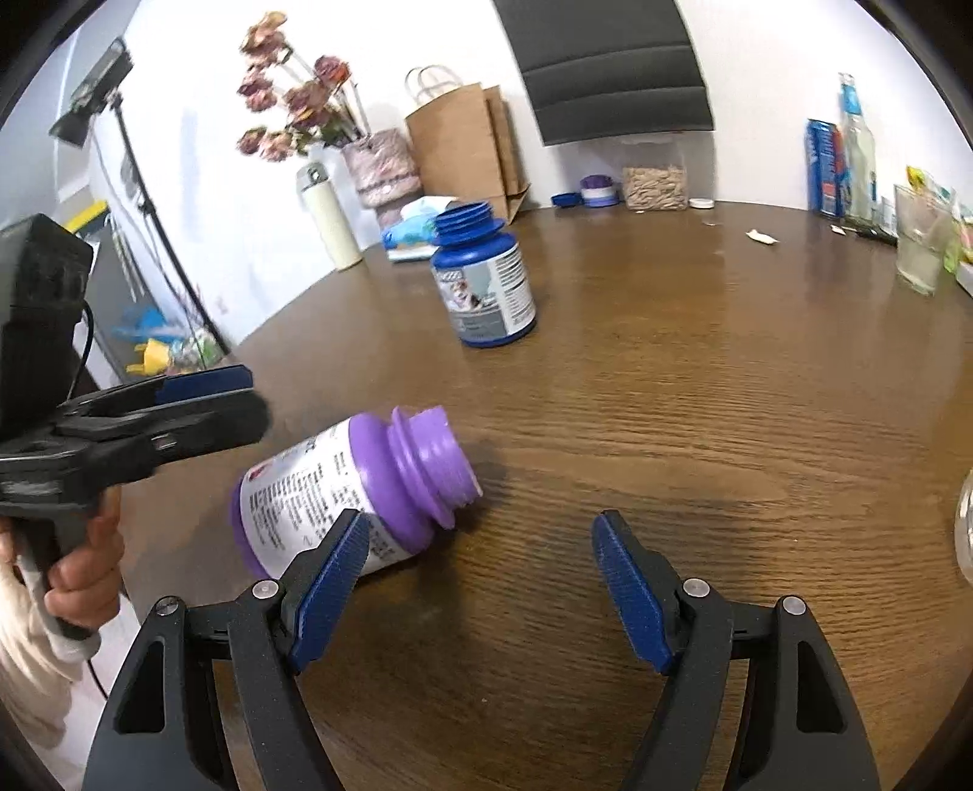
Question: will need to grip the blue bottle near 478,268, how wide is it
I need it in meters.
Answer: 0.060 meters

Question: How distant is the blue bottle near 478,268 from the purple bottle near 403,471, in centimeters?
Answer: 15.6 centimeters

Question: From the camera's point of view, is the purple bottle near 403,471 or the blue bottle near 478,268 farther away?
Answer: the blue bottle

